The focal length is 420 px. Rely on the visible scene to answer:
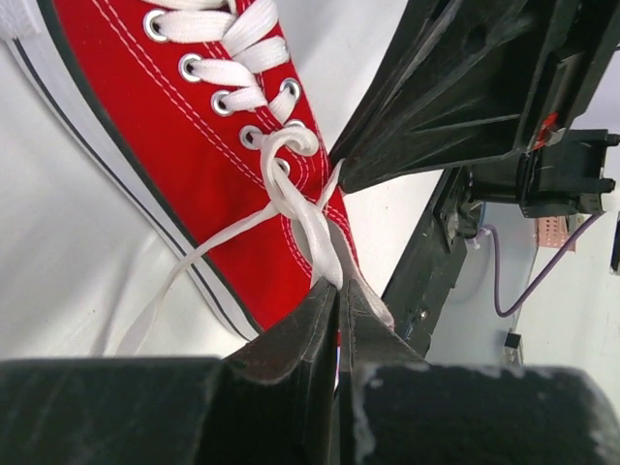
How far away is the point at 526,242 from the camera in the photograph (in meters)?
0.859

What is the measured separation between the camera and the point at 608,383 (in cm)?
197.4

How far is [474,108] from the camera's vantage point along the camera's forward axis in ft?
0.544

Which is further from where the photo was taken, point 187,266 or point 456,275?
point 456,275

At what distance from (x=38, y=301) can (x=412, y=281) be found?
315 mm

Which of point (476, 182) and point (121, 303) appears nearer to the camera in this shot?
point (121, 303)

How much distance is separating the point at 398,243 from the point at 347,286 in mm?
252

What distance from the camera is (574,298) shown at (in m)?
2.264

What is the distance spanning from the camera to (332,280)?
13.7cm

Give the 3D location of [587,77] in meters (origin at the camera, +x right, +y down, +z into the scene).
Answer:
(0.104, -0.058, 0.147)

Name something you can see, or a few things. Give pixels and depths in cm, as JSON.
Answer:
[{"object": "knot", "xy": [273, 147], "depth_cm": 16.4}]

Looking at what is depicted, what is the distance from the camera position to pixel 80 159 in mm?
162

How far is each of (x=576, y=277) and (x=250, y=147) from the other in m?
2.703

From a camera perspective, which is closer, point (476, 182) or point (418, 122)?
point (418, 122)

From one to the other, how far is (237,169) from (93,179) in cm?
5.3

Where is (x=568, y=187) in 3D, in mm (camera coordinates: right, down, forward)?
(249, -44, 380)

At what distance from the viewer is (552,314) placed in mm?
2274

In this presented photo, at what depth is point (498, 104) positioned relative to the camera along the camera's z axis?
0.163 meters
